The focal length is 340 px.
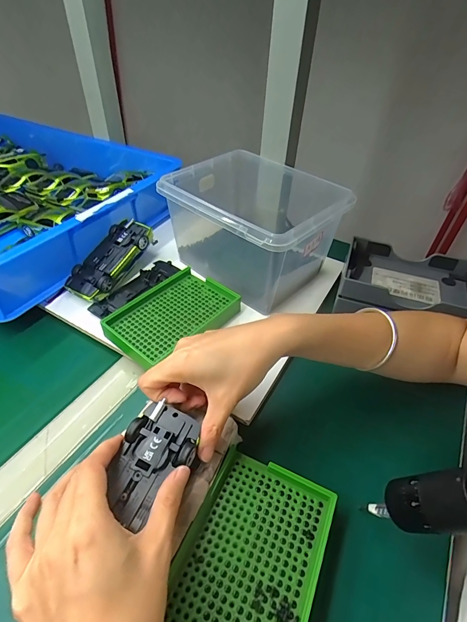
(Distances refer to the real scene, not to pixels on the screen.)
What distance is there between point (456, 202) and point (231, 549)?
36.44 inches

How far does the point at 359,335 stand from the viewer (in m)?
0.288

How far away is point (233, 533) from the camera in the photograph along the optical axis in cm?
24.8

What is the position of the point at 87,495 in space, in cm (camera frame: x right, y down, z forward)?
(-8.2, 10.5, 19.2)

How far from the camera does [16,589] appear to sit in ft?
0.594

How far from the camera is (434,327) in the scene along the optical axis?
0.312 m

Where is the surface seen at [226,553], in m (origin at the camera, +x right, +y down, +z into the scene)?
(-0.005, 0.172, 0.240)

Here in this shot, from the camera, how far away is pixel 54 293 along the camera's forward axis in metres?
0.425

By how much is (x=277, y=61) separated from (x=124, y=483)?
0.481 meters

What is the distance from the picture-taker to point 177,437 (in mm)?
252

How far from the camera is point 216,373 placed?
0.252 metres

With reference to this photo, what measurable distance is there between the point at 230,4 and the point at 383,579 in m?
0.665

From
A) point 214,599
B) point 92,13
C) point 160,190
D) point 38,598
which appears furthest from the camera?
point 92,13

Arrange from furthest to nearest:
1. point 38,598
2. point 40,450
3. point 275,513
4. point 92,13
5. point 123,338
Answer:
point 92,13 → point 123,338 → point 40,450 → point 275,513 → point 38,598

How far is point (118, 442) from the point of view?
0.775 feet

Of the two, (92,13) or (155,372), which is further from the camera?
(92,13)

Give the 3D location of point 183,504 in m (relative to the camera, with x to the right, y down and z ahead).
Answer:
(-0.036, 0.138, 0.241)

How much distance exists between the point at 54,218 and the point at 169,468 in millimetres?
418

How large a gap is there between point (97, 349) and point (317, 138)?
0.550 m

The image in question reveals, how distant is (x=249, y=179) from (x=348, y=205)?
0.576 feet

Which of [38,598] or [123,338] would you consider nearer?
[38,598]

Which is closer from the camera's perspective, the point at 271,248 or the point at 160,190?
the point at 271,248

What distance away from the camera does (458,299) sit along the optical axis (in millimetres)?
410
